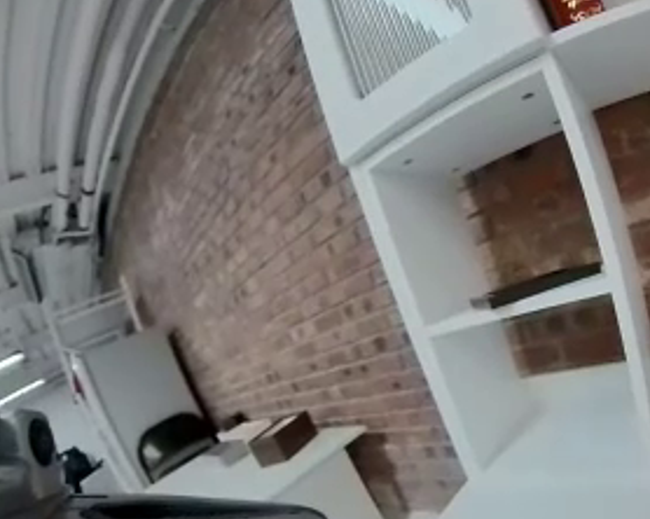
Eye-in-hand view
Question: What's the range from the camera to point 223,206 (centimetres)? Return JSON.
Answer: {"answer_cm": 151.6}

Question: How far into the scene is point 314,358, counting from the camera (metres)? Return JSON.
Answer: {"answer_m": 1.230}

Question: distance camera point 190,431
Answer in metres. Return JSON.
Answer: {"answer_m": 2.127}

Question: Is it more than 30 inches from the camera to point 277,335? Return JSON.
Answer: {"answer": true}

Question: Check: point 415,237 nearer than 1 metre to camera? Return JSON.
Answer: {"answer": true}

